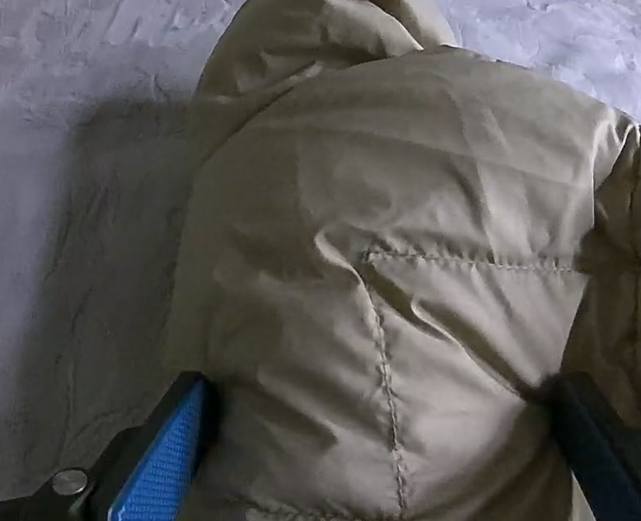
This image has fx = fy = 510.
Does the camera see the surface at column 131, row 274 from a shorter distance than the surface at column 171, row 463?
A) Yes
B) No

B)

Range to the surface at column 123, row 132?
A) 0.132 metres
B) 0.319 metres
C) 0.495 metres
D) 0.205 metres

D)

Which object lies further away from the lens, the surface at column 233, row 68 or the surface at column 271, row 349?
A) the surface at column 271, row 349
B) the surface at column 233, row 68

B)

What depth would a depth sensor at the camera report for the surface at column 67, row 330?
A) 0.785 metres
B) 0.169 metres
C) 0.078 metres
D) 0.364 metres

B)

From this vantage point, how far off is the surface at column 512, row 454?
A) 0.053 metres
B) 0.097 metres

B)

